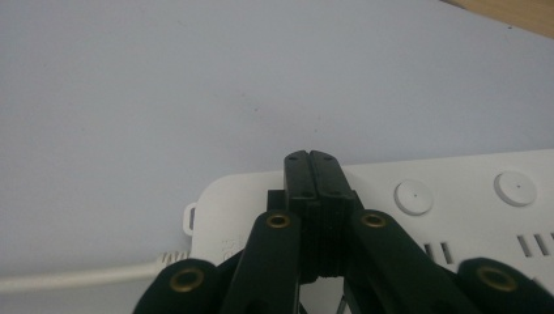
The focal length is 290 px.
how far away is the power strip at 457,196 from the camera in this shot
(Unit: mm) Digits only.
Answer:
114
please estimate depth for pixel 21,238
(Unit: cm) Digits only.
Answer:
14.0
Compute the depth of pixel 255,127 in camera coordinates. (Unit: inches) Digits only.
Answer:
6.6
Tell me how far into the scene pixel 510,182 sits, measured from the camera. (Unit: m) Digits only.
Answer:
0.114
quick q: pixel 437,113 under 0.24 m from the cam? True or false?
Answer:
True.
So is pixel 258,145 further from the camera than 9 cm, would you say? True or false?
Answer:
True.
